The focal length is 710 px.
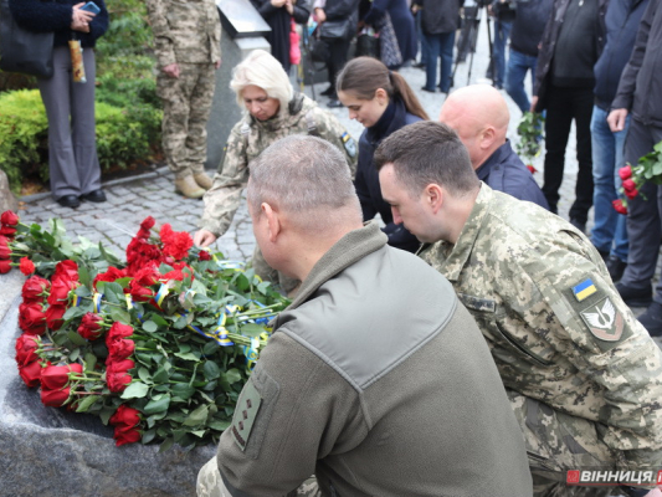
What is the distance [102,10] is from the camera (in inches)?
234

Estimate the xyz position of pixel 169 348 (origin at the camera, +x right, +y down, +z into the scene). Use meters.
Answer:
(-0.62, 0.39, 2.73)

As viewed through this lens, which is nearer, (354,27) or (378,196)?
(378,196)

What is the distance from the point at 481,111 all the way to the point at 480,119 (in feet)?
0.13

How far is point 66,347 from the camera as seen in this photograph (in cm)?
280

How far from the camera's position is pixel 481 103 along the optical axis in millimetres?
3251

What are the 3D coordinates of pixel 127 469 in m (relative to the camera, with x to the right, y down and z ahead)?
(-0.76, 0.82, 2.63)

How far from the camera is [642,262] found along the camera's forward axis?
4742 mm

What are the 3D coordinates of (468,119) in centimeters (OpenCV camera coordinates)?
(63, -59, 324)

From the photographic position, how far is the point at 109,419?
2635 mm

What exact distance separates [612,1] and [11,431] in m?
4.86

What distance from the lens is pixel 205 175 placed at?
22.5 feet

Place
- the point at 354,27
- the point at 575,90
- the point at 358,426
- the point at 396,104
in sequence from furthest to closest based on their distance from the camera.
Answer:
1. the point at 354,27
2. the point at 575,90
3. the point at 396,104
4. the point at 358,426

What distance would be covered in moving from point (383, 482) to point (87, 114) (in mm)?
5296

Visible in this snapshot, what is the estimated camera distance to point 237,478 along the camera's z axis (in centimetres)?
173

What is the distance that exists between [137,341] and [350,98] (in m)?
1.73

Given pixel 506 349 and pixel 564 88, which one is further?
pixel 564 88

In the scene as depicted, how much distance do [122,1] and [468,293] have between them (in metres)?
7.66

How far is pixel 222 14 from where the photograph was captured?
23.9 feet

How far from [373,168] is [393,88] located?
44 centimetres

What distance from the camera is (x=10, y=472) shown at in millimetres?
2590

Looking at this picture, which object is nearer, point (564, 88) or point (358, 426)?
point (358, 426)

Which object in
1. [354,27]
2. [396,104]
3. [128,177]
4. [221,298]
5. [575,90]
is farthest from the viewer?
[354,27]
